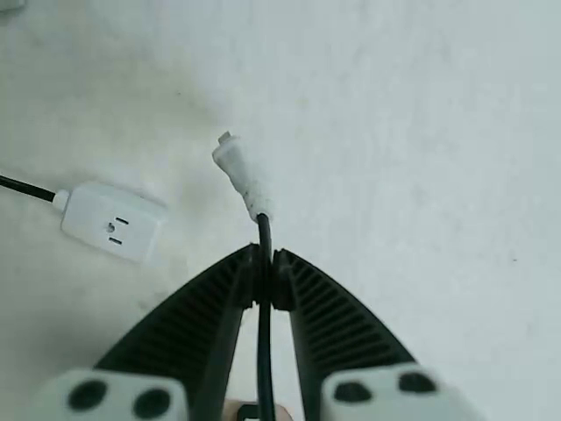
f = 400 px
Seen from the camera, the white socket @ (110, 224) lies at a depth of 21.6 cm.
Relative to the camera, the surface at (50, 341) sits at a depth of 24.0 cm.
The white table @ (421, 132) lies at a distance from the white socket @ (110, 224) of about 17.4 cm.
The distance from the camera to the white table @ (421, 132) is 21.2 cm.
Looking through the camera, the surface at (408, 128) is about 21.1 cm away.
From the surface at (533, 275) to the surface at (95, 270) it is 25.4 cm.
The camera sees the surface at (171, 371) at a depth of 8.3 cm.
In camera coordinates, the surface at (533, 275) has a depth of 23.3 cm.
